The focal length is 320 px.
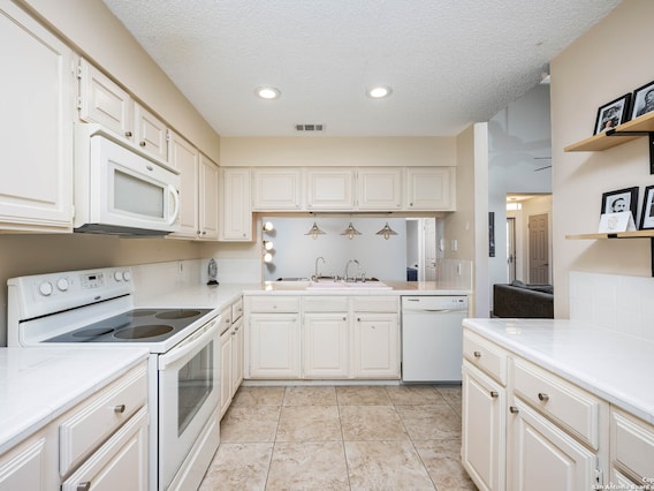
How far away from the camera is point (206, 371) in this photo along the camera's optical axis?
1.80 m

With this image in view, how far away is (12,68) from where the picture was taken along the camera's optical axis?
0.96 m

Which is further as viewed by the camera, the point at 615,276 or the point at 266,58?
the point at 266,58

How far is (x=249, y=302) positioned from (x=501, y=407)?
208 cm

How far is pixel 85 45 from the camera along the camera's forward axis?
1283 millimetres

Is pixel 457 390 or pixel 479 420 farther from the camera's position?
pixel 457 390

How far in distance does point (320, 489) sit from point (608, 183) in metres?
2.11

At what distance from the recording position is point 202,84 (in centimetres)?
216

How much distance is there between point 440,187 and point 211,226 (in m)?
2.26

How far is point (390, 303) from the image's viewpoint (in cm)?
289

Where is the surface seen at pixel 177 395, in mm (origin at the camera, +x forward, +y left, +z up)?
(1421, 678, -683)

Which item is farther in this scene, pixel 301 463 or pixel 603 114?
pixel 301 463

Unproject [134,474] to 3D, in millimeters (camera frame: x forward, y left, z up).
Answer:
(1128, 698, -826)

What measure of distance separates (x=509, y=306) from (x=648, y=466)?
13.0 feet

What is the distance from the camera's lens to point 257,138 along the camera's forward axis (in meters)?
3.17

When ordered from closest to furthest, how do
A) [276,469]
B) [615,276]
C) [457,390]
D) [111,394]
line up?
[111,394]
[615,276]
[276,469]
[457,390]

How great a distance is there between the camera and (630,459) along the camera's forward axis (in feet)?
2.76

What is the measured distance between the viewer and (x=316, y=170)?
3175mm

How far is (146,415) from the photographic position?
123cm

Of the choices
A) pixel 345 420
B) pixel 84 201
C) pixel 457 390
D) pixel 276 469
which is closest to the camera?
pixel 84 201

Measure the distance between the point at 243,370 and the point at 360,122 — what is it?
2453mm

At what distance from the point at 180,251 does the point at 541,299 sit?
12.6ft

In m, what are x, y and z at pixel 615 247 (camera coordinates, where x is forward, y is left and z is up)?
(1.48, -1.33, -0.01)
